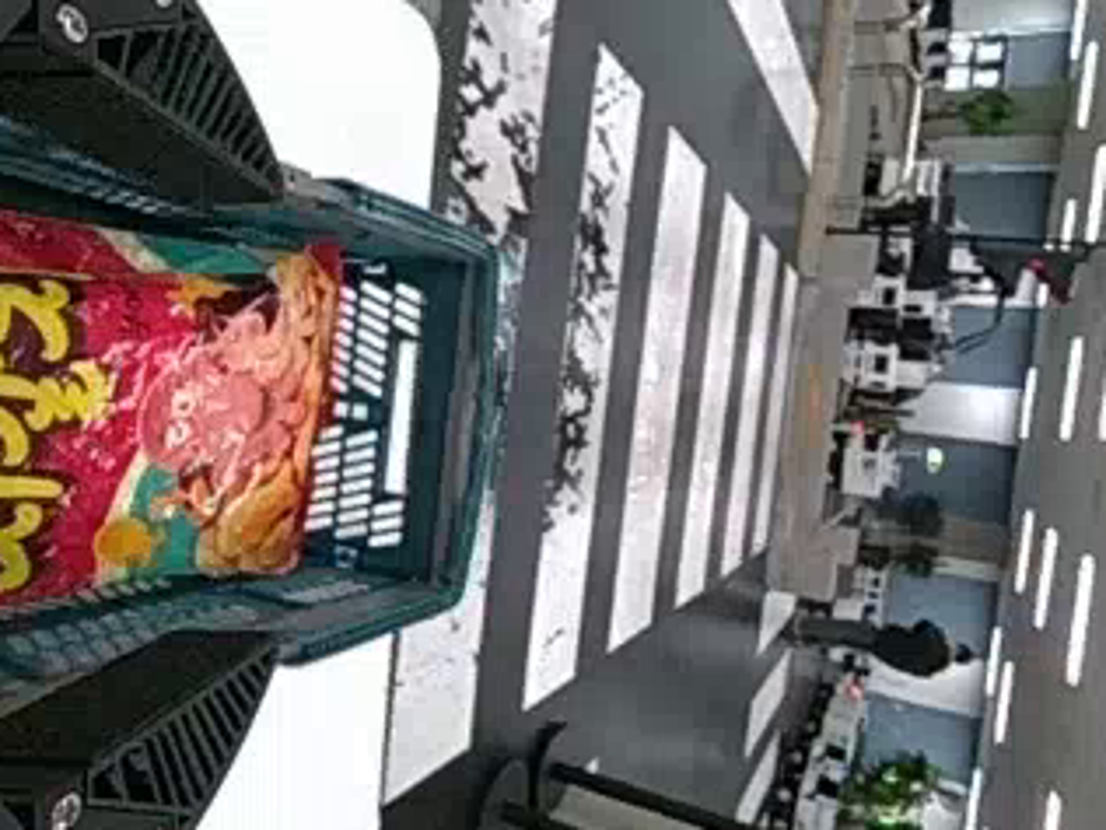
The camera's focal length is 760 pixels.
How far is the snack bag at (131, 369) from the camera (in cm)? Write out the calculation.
True span: about 13.7 cm
Opposite edges: (130, 577), (133, 238)
Span in pixels = sqrt((133 - 130)^2 + (577 - 238)^2) = 339 px
Distance from the camera = focal length * true span / span in pixels = 760 * 13.7 / 339 = 30.7 cm
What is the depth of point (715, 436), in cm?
440.0
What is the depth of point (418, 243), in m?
0.377
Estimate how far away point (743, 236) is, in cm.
446.7
